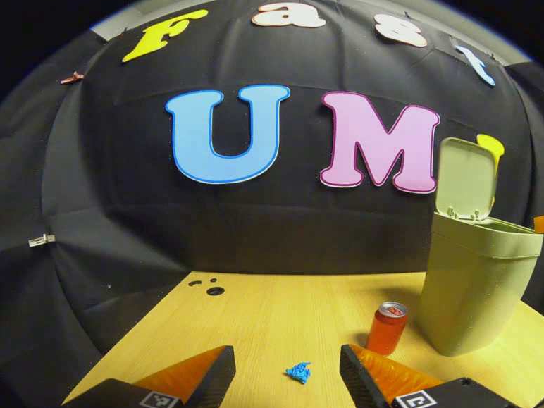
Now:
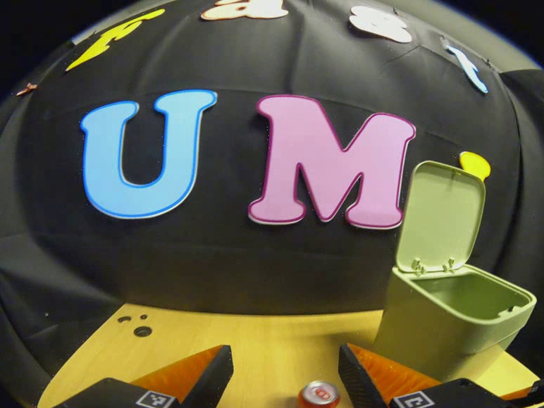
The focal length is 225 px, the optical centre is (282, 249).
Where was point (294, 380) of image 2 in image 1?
[360, 318]
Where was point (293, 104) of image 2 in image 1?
[348, 99]
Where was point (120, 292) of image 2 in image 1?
[189, 260]
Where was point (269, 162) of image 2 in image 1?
[334, 141]
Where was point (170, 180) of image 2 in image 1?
[257, 152]
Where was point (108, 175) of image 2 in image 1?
[199, 149]
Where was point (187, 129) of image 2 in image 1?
[269, 114]
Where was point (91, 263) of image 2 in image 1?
[166, 229]
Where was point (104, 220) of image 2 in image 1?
[188, 189]
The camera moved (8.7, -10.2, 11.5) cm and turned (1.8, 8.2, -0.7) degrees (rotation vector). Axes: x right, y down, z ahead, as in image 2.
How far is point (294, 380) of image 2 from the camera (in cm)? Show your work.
In image 1: (360, 318)
Lens distortion: too large to triangulate
Depth ≈ 39.9 cm
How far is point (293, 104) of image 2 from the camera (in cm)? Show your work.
In image 1: (348, 99)
Lens distortion: too large to triangulate
Depth ≈ 36.7 cm
